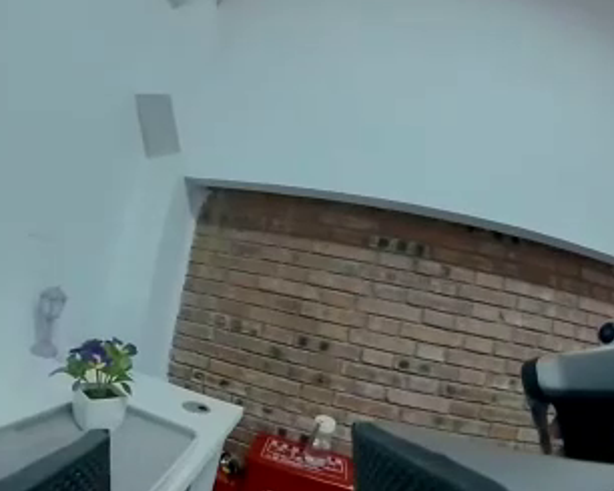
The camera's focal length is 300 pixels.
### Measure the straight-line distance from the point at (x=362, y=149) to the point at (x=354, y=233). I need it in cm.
around 29.5 cm

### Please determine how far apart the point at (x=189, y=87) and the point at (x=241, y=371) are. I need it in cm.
around 111.7 cm

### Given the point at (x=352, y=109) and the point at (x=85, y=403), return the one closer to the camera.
the point at (x=85, y=403)

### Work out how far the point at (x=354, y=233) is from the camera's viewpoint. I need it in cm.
around 112.6 cm

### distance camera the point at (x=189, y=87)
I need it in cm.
around 107.2 cm

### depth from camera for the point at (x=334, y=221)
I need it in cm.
around 113.8 cm

